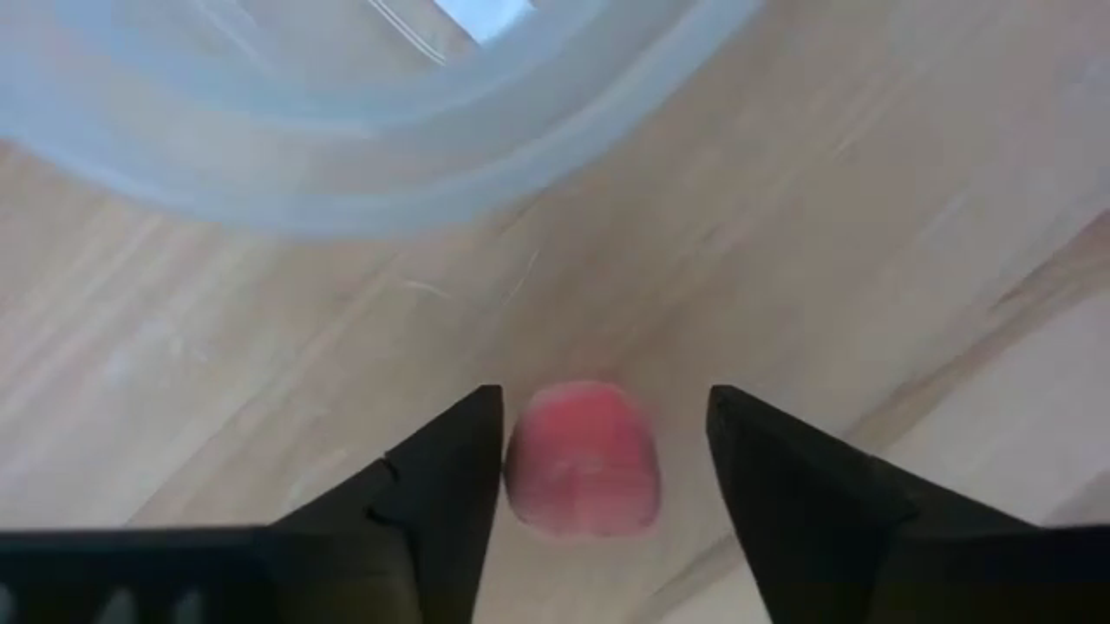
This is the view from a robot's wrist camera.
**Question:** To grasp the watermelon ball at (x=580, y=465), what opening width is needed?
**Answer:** Approx. 2.6 centimetres

